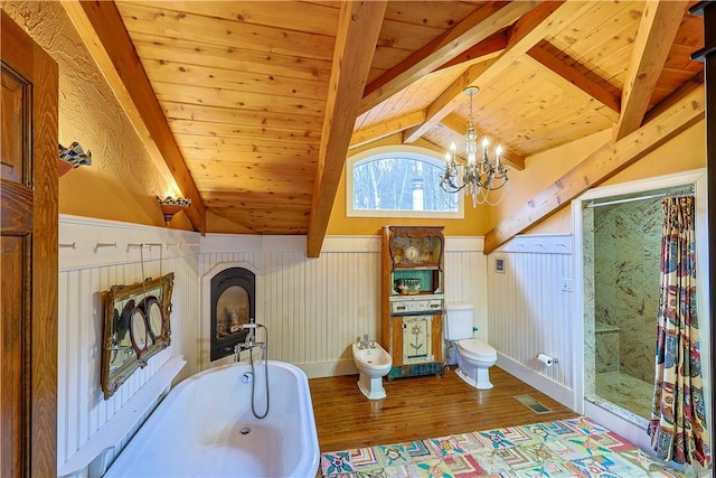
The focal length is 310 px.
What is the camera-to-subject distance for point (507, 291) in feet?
12.6

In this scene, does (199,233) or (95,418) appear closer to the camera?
(95,418)

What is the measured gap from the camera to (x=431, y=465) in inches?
86.5

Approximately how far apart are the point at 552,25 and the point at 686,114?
1106mm

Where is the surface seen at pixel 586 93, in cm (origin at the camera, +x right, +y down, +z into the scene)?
(165, -105, 225)

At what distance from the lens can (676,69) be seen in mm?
1987

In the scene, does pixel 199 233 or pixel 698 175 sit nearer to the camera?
pixel 698 175

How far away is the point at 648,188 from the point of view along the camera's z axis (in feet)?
7.43

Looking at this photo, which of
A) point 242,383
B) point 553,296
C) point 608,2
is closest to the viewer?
point 608,2

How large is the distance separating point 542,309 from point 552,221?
932 mm

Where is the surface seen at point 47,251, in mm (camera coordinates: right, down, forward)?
(-783, 31, 786)

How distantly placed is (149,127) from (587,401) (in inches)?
156

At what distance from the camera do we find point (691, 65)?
192cm

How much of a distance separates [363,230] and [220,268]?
1673mm

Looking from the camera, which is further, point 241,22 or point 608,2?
point 608,2

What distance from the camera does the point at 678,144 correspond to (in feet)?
6.91

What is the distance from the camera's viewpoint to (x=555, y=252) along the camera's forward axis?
309cm

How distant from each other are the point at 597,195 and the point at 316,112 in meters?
2.43

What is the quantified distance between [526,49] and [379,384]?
3067 mm

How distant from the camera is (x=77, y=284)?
134 centimetres

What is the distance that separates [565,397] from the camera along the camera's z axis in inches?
116

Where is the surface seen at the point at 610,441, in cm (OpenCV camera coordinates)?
(195, 156, 241)

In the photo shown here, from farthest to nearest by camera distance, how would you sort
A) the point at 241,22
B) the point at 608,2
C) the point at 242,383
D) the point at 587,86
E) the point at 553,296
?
the point at 553,296 → the point at 242,383 → the point at 587,86 → the point at 608,2 → the point at 241,22
